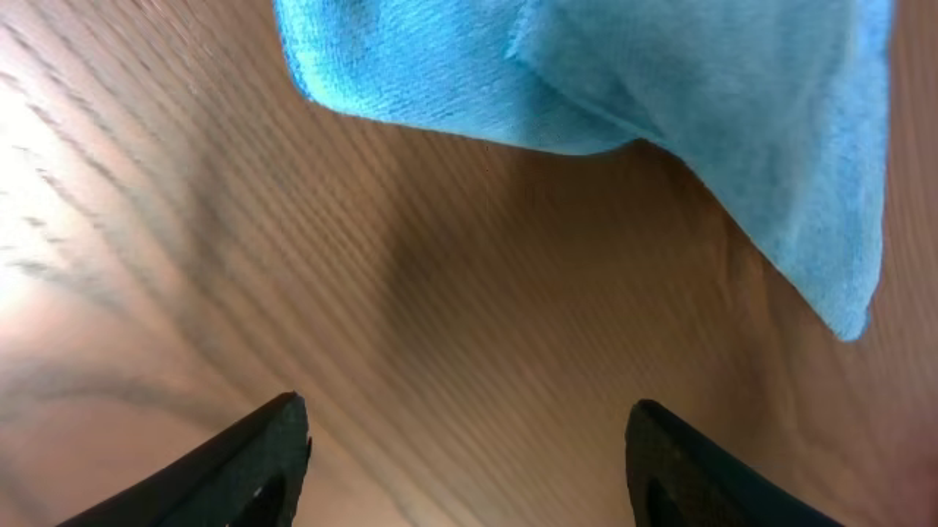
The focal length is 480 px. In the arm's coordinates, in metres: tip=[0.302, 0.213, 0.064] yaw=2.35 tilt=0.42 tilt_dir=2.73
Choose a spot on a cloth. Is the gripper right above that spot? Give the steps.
Cloth: pixel (743, 81)
Where the gripper would land: (380, 308)
Offset right in the picture ≈ 0.124 m
Offset up in the picture ≈ 0.076 m
Picture right, in the arm's axes = (cos(yaw), sin(yaw)) = (cos(2.35), sin(2.35)) = (-0.703, 0.711)
Picture up, in the arm's axes = (-sin(yaw), cos(yaw)) = (-0.711, -0.703)
Move = offset right · picture right + offset up · picture up = 0.124 · (-0.703, 0.711) + 0.076 · (-0.711, -0.703) = (-0.141, 0.035) m
New position = tip + move = (0.302, 0.213) + (-0.141, 0.035) = (0.161, 0.248) m
Length of the move = √((-0.141)² + 0.035²) = 0.145 m
Lined up (within 0.02 m)? 0.145 ≥ 0.02, so no
